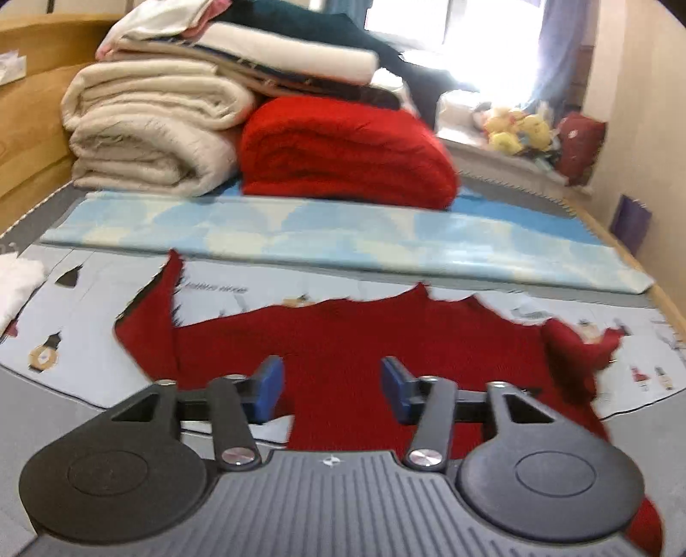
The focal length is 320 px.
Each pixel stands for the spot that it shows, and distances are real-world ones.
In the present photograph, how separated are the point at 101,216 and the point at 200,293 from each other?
421 mm

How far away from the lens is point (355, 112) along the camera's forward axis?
66.8cm

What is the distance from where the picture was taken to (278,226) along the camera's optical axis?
65.4 cm

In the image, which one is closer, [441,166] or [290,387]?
[290,387]

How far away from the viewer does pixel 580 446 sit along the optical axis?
52 mm

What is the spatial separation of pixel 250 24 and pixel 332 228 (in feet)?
2.159

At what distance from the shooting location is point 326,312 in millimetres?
456

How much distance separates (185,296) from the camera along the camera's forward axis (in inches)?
17.80

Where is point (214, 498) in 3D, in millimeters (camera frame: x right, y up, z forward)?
(-22, -39, 47)

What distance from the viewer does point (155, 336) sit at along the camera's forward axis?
378 millimetres

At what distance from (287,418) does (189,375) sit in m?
0.129

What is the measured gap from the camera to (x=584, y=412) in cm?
34.1

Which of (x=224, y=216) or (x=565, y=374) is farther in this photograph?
(x=224, y=216)

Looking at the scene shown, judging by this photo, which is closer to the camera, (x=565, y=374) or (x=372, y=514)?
(x=372, y=514)

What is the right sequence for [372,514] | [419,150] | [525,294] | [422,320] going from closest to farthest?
1. [372,514]
2. [422,320]
3. [525,294]
4. [419,150]

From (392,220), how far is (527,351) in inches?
16.69

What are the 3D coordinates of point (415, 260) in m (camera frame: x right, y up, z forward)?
(0.156, 0.051, 0.597)

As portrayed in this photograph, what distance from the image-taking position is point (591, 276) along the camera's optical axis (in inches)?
26.41

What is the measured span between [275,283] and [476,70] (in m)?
2.030

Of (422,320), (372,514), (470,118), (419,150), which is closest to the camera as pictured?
(372,514)

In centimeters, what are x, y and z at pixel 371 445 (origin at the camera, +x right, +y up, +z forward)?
(4.0, -16.5, 30.3)

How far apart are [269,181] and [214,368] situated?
1.744ft

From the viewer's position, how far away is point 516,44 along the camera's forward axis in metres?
1.367
